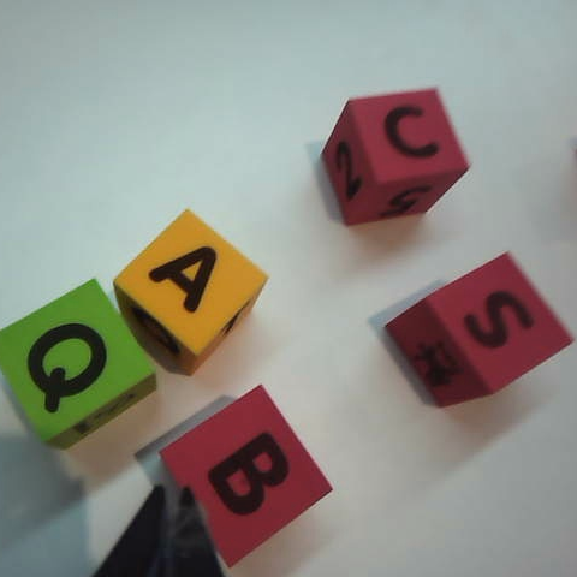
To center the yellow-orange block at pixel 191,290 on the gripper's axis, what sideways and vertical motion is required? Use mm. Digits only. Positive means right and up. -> -6, -36
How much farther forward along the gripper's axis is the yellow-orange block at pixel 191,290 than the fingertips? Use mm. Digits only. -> 144
